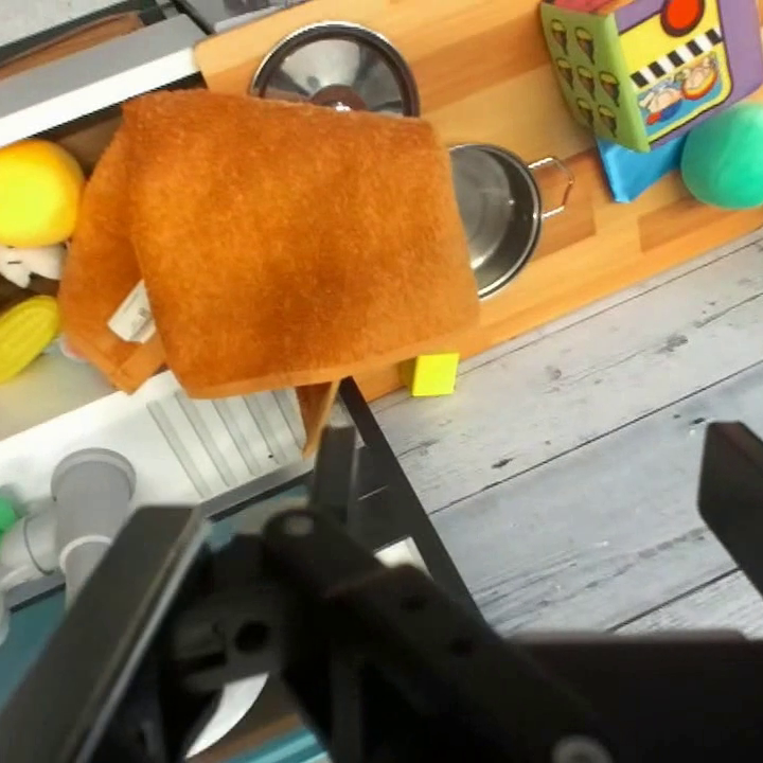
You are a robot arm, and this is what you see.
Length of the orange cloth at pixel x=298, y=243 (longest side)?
around 23 centimetres

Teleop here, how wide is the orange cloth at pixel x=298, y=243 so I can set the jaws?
around 15 centimetres

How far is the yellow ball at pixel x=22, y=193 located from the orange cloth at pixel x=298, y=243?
around 16 centimetres

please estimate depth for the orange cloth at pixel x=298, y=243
around 40 centimetres

